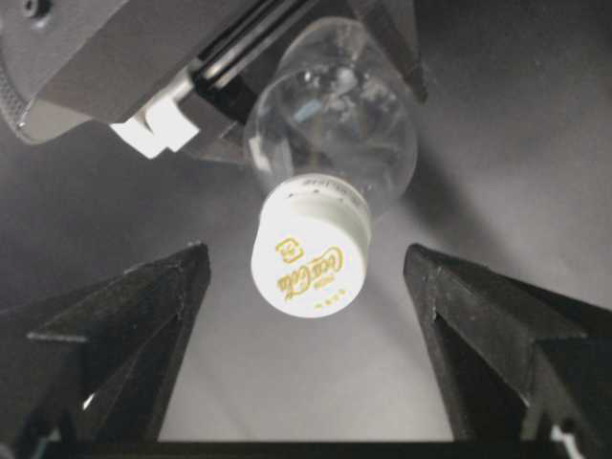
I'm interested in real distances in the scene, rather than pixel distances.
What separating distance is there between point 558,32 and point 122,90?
241mm

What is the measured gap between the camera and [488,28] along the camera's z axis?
0.320 metres

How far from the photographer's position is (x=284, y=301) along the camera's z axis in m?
0.173

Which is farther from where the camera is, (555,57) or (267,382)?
(267,382)

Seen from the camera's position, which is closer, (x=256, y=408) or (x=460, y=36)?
(x=460, y=36)

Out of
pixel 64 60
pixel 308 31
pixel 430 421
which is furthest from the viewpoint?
pixel 430 421

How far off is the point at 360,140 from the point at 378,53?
2.61 inches

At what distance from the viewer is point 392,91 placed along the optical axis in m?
0.236

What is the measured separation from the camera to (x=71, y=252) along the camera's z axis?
42.5 centimetres

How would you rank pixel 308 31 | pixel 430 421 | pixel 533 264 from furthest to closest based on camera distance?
pixel 430 421 > pixel 533 264 > pixel 308 31

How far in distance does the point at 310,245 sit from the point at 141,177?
0.821 feet

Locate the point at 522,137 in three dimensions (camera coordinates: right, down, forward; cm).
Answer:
(12.2, -5.6, 34.5)

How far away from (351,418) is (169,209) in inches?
8.08

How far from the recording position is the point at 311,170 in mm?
214

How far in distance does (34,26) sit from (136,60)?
0.086 ft

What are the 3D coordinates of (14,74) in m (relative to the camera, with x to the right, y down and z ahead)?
(-0.075, -0.043, 0.163)

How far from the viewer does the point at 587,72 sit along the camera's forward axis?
32.3 centimetres

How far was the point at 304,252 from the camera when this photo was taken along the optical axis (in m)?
0.166

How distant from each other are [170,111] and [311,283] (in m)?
0.132

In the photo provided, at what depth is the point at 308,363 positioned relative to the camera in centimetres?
44.3

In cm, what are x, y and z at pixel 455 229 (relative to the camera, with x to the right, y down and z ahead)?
(9.3, -0.6, 37.7)

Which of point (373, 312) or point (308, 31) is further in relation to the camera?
point (373, 312)

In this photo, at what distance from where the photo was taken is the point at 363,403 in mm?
454
